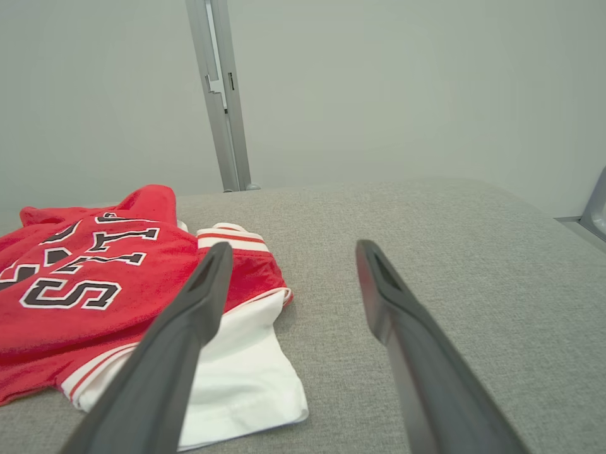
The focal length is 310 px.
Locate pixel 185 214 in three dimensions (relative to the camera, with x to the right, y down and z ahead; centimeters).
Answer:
(-15.3, -1.7, 39.8)

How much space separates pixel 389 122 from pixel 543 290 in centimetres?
55.0

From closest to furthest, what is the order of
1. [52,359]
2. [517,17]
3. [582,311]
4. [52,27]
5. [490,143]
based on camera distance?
[52,359]
[582,311]
[52,27]
[517,17]
[490,143]

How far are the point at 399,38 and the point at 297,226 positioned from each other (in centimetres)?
52.4

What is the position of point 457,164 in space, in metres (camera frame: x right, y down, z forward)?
(0.385, -0.156, 0.799)

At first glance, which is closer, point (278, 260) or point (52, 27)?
point (278, 260)

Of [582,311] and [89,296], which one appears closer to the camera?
[89,296]

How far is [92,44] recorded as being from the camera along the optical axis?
0.587 metres

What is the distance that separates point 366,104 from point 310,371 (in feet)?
2.089

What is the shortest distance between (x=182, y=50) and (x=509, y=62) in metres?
0.692

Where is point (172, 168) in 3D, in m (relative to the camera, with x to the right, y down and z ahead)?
(-0.318, -0.141, 0.735)

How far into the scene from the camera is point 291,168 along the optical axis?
77.6 centimetres

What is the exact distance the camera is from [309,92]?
68.7cm

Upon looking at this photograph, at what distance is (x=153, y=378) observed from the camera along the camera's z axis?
61 mm

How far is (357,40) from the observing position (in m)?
0.642

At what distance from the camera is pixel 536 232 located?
1.150ft

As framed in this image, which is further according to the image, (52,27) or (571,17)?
(571,17)

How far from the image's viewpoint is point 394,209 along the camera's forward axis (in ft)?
1.297

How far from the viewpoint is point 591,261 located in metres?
0.305

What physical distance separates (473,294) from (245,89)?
0.604m

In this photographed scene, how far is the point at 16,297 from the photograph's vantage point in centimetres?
21.3

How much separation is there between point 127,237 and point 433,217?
0.325 meters

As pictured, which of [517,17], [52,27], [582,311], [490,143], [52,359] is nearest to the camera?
[52,359]
